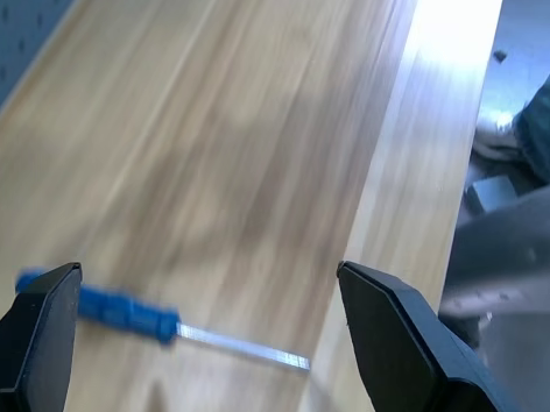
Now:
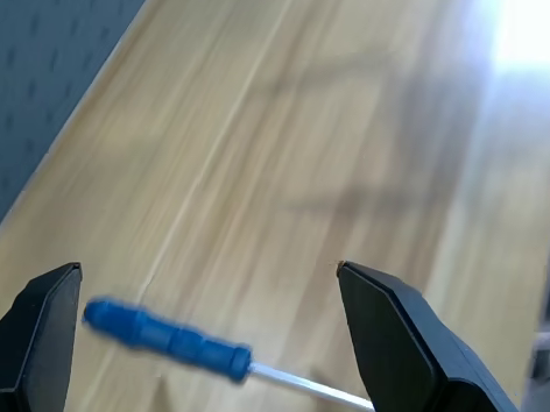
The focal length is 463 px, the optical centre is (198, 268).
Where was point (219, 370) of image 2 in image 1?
[148, 334]
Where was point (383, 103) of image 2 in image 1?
[305, 85]
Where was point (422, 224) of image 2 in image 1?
[339, 194]
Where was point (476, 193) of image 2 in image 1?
[387, 165]
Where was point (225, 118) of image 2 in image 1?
[157, 101]
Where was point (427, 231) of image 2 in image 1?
[343, 200]
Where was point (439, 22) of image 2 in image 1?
[356, 12]
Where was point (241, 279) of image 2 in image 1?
[171, 250]
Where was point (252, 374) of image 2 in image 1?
[180, 337]
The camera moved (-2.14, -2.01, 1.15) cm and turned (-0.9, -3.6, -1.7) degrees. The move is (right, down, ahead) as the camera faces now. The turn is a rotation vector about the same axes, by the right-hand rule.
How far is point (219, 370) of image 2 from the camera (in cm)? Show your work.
Same point in image 1: (148, 334)
Lens distortion: small
With the camera's turn undone = (148, 334) rotated by (0.9, 3.6, 1.7) degrees = (176, 325)
Shift in y = 325 - 370 = -45 px
Pixels from centre = 325 - 268 = 57 px
Depth = (focal length * move down - pixels from centre * move ahead) / shift = (463 * (-2.01) - 57 * 1.15) / (-45) = (-930.63 - 65.55) / (-45) = -996.18 / (-45) = 22.1 cm
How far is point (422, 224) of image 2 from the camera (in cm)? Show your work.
Same point in image 1: (339, 194)
Lens distortion: small
With the camera's turn undone = (339, 194) rotated by (0.9, 3.6, 1.7) degrees = (374, 190)
Shift in x = 374 - 422 = -48 px
Pixels from centre = 374 - 198 = 176 px
Depth = (focal length * move right - pixels from centre * move ahead) / shift = (463 * (-2.14) - 176 * 1.15) / (-48) = (-990.82 - 202.4) / (-48) = -1193.22 / (-48) = 24.9 cm
